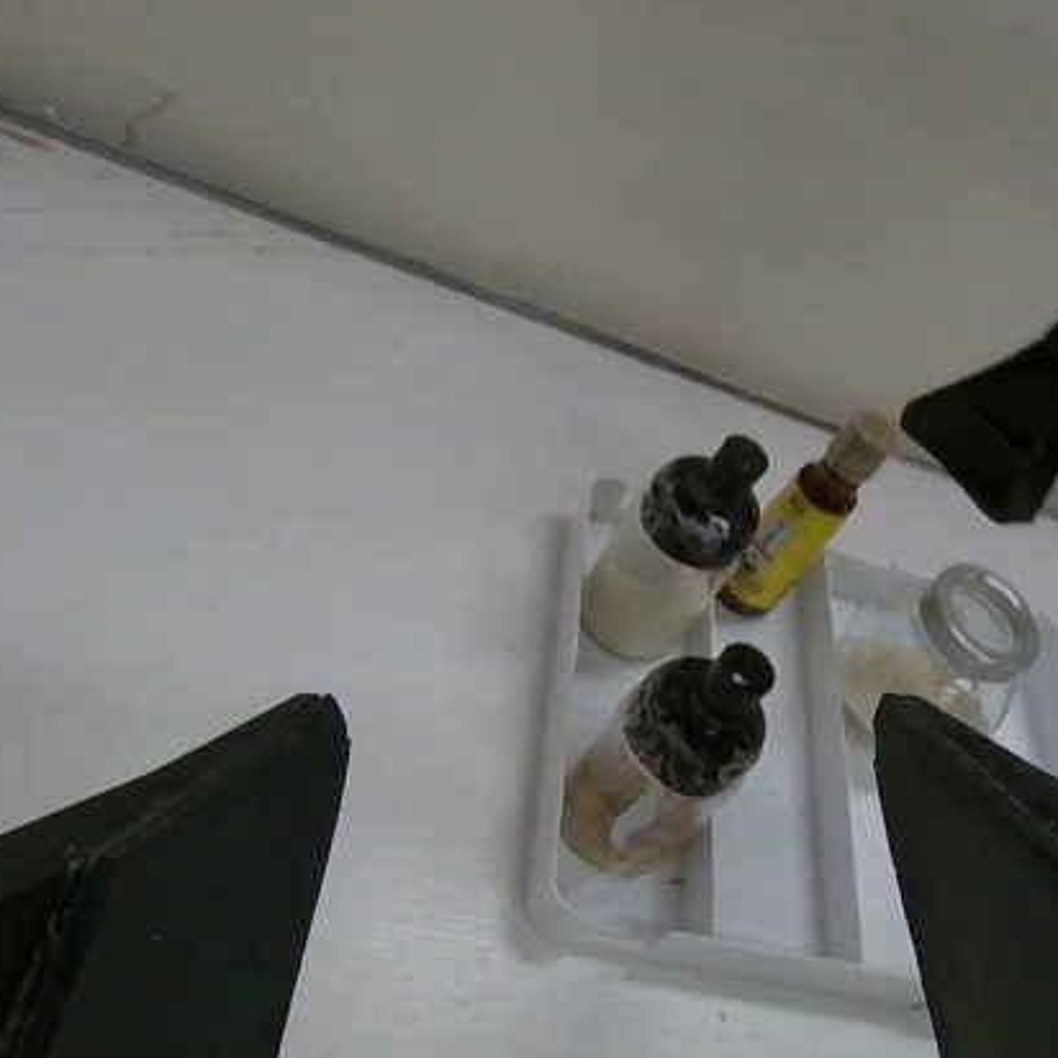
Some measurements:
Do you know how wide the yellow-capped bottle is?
1.4 in
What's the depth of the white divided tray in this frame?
20.2 in
